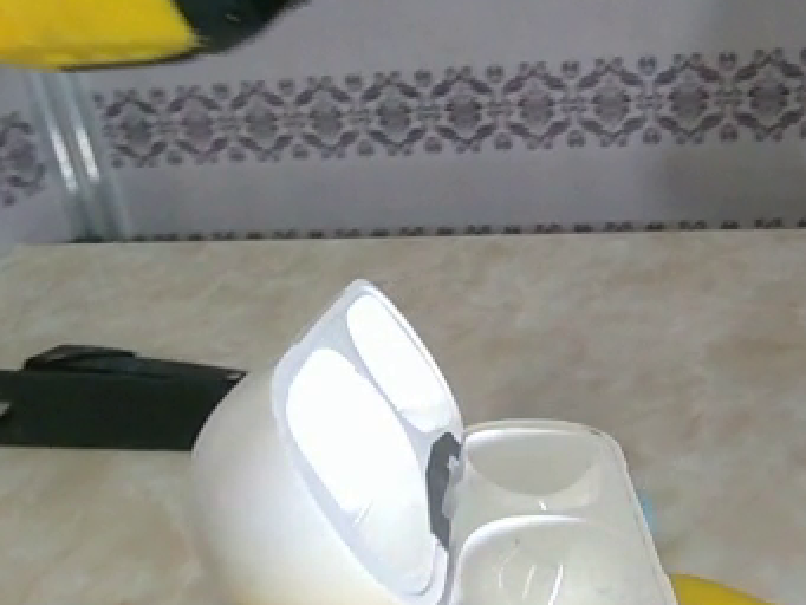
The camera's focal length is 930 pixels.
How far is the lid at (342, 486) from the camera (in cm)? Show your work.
Real span ~ 2.2 cm
Endpoints: (246, 377), (440, 596)
Span in the image = sqrt((440 - 246)**2 + (596 - 377)**2) = 293 px
Distance from the camera = focal length * real span / span in the image = 930 * 2.2 / 293 = 7.0 cm
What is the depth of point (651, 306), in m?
0.560
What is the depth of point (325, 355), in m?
0.084
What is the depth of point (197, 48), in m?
0.259
